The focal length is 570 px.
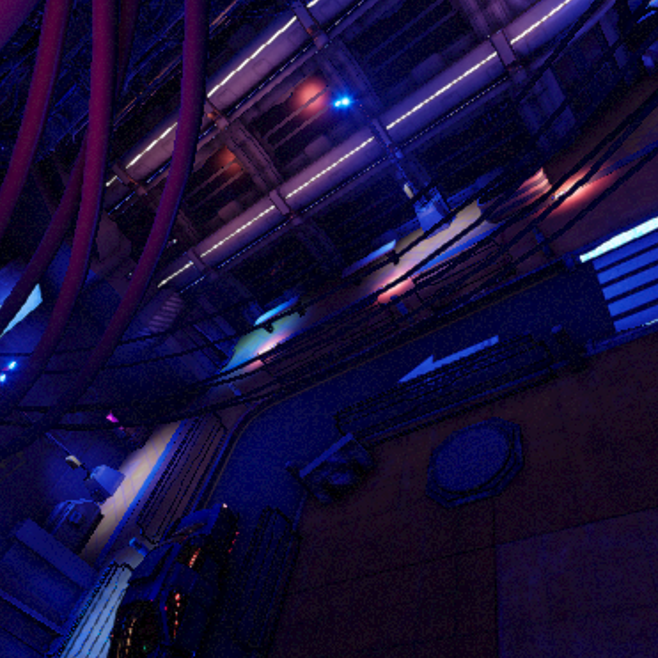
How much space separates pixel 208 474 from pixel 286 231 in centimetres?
1097

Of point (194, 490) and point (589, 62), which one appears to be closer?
point (194, 490)

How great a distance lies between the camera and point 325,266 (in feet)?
82.4

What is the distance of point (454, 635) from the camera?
327 inches

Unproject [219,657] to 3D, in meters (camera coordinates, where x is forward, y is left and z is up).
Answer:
(11.40, 2.22, -6.66)

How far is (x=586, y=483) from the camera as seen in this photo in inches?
353

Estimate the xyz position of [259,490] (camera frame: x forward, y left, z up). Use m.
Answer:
(15.53, 1.89, -4.45)

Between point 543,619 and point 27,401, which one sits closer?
point 543,619

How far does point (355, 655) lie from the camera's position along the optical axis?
30.0ft

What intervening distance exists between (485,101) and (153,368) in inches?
660

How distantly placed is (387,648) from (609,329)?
299 inches

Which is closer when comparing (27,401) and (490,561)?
(490,561)

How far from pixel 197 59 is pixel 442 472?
977 cm

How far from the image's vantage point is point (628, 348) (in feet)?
35.1

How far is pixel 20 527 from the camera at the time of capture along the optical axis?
16025mm

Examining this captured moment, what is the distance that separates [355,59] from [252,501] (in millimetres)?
15509

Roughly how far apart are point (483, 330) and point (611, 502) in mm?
6819

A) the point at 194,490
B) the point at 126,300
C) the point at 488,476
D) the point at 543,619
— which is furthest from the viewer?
the point at 194,490

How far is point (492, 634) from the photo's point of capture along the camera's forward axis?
7.98 m

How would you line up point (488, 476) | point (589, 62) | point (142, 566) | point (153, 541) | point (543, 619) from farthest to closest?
point (589, 62), point (153, 541), point (142, 566), point (488, 476), point (543, 619)

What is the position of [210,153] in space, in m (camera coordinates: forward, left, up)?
(23.83, 4.94, 7.30)

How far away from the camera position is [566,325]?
12.7 m

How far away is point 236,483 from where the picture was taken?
16.7 metres
